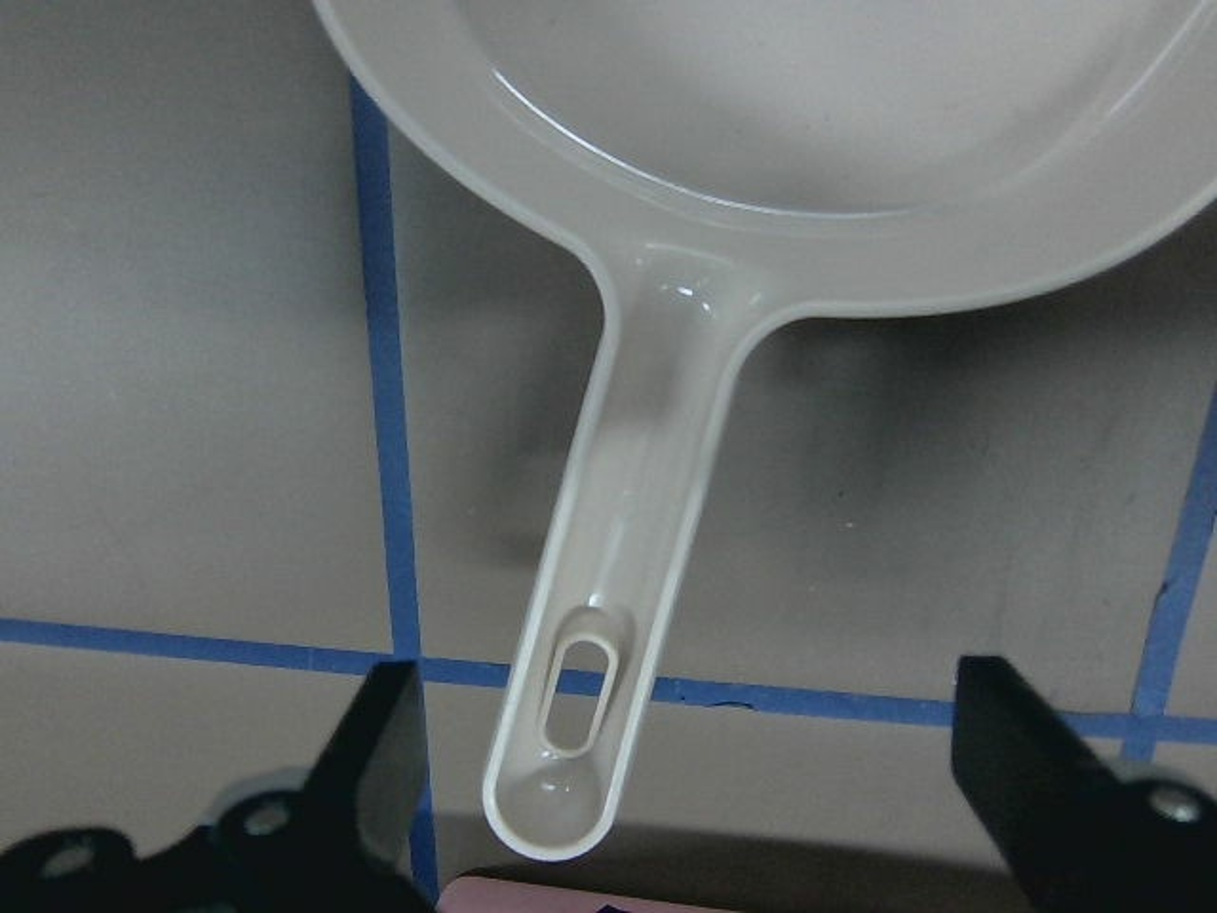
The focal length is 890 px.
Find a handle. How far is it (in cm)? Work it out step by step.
Pixel: (681, 331)
Edge pixels: (552, 858), (693, 260)
Size in the image = √((693 − 552)² + (858 − 260)²) = 614 px
True size ≈ 14.4 cm
Distance from the camera = focal length × true size ÷ size in the image = 890 × 14.4 ÷ 614 = 20.9 cm
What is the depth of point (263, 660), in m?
0.307
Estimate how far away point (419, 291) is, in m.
0.256
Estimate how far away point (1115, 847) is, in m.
0.082
